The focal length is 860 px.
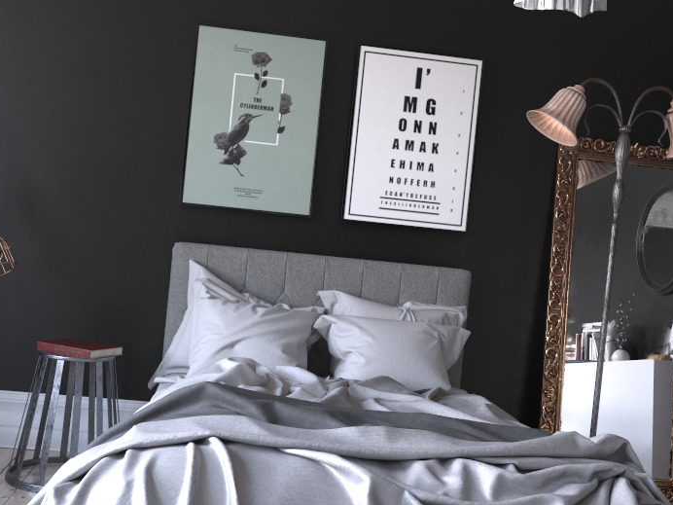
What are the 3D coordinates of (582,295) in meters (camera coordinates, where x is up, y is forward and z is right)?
(-0.27, 5.36, 1.52)

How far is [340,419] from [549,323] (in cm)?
256

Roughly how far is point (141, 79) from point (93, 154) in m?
0.53

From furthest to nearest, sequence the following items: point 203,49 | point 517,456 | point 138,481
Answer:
point 203,49 > point 517,456 > point 138,481

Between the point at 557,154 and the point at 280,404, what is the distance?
302 cm

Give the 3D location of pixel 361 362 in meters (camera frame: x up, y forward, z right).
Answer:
(-0.58, 4.51, 0.13)

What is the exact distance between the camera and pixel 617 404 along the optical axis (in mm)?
5345

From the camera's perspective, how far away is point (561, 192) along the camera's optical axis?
5.38 meters

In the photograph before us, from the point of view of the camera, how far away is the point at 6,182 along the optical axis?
5.01 meters

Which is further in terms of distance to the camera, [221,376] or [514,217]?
[514,217]

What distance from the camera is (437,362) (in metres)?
4.62

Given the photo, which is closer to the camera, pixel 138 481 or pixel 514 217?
pixel 138 481

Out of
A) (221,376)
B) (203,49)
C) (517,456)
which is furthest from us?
(203,49)

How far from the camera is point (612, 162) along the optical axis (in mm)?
5447

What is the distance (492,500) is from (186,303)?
269 centimetres

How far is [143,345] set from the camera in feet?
16.8

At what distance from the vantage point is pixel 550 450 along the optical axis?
3.00 metres

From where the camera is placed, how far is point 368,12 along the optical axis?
526 centimetres

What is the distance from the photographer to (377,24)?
17.3ft

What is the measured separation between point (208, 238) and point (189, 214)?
19 centimetres

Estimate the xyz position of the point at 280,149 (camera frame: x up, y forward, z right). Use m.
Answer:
(0.62, 5.16, -0.34)

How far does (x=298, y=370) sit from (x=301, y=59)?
2.05 metres
